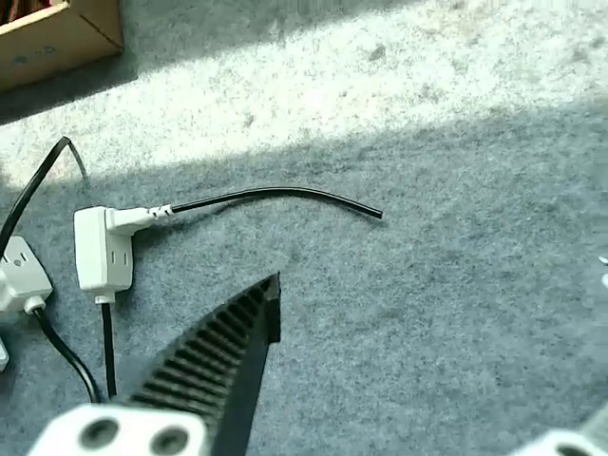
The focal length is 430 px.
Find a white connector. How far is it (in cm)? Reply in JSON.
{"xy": [104, 230], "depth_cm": 25.2}
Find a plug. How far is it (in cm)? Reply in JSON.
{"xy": [26, 287], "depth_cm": 26.8}
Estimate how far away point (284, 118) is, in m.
0.262
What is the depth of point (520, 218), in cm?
22.2
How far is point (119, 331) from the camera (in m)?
0.270
